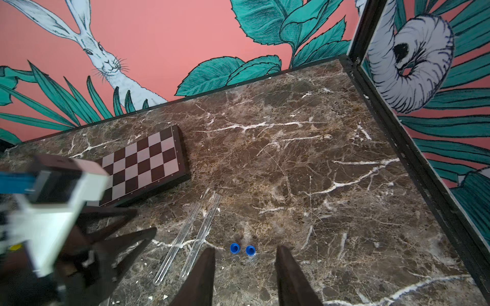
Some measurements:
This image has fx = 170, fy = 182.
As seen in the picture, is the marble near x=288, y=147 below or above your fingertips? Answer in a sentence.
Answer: The marble near x=288, y=147 appears above the fingertips in the picture.
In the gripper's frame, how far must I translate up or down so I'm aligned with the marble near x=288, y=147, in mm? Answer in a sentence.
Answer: For the arm to point straight at the marble near x=288, y=147, its up/down shift in the gripper frame is 66 mm down.
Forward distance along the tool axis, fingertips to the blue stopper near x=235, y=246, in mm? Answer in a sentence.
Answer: Depth-wise, along the approach, the blue stopper near x=235, y=246 lies in front of the fingers by 145 mm.
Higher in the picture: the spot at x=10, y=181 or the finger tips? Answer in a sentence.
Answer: In the picture, the spot at x=10, y=181 appears higher than the finger tips.
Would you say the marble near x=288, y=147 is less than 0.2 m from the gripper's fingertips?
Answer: no
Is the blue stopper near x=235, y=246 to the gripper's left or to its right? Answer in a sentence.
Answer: Relative to the end effector, the blue stopper near x=235, y=246 falls on the left.
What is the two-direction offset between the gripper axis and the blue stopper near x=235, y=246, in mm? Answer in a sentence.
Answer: Aligning the claw with the blue stopper near x=235, y=246 in the gripper frame takes 14 mm left and 183 mm down.
